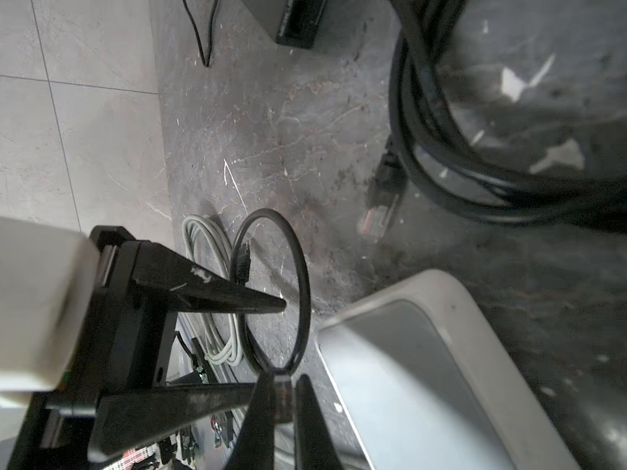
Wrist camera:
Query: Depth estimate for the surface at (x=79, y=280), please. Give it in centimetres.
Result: Approx. 5.8 cm.
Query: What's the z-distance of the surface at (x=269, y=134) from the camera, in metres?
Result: Approx. 0.196 m.
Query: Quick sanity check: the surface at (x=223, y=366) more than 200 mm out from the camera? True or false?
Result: True.
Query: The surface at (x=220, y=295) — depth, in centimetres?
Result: Approx. 13.3 cm.
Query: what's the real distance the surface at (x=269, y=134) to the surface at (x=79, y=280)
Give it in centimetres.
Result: Approx. 16.1 cm.
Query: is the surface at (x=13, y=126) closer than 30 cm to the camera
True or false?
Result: False.
